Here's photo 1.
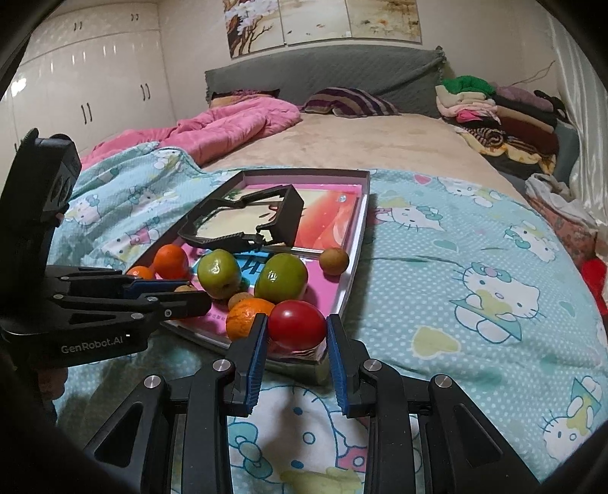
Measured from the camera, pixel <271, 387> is 14 cm away.
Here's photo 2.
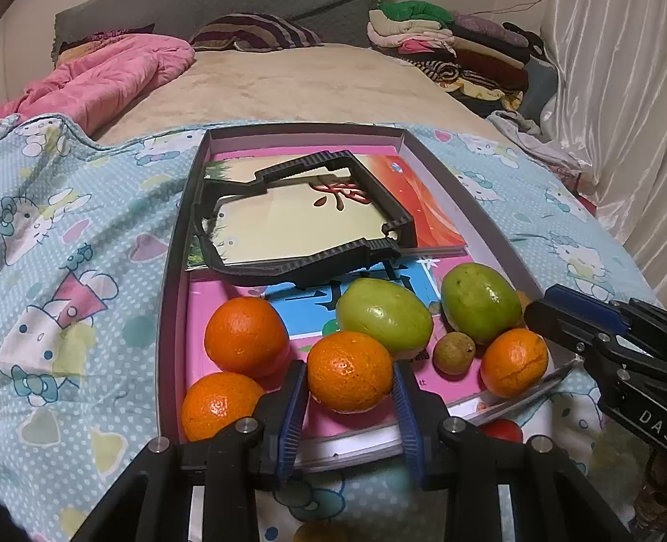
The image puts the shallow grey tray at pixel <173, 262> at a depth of 15 cm.
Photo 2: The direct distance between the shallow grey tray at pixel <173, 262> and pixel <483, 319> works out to 18 cm.
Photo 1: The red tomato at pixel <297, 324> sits 11 cm from the camera.
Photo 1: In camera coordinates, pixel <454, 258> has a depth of 20 cm.
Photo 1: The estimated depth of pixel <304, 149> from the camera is 59 cm.
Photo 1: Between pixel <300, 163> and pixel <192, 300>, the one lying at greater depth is pixel <300, 163>.
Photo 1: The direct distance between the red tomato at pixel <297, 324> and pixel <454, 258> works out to 19 cm.
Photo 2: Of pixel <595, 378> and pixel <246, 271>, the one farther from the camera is pixel <246, 271>.
